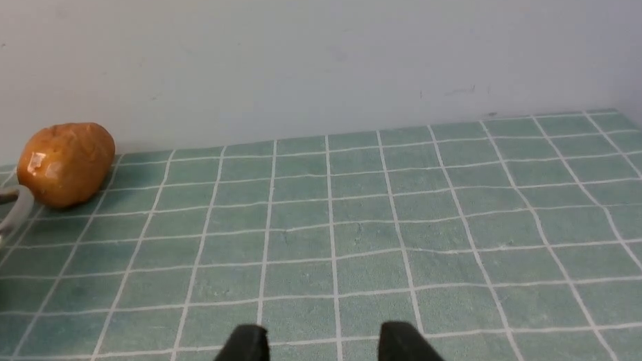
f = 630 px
Q1. how far between the surface at (230, 29) and the surface at (282, 58)
A. 1.8 centimetres B. 5.2 centimetres C. 3.0 centimetres
A1. B.

Q2. Could you check which is nearer to the camera, the surface at (211, 169) or the surface at (355, 330)?
A. the surface at (355, 330) B. the surface at (211, 169)
A2. A.

Q3. Give me the depth of the surface at (282, 58).
A. 56.3 centimetres B. 555.8 centimetres C. 259.0 centimetres D. 120.7 centimetres
A3. A.

